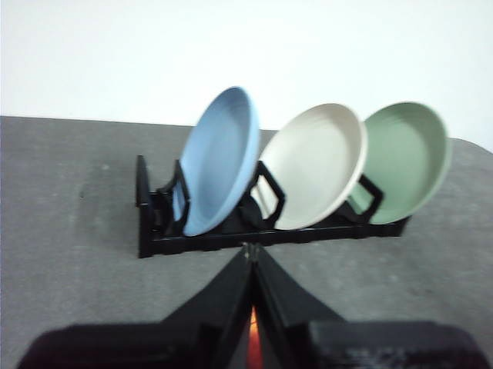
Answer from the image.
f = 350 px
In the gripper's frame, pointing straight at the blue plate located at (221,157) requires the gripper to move down.
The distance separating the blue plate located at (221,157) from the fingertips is 35 centimeters.
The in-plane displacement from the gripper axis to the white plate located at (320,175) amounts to 10 centimeters right and 9 centimeters down.
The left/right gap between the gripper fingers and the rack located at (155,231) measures 12 centimeters left.
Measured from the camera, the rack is 44 centimeters away.
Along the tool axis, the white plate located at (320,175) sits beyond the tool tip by 36 centimeters.
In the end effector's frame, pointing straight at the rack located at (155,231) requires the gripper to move down.
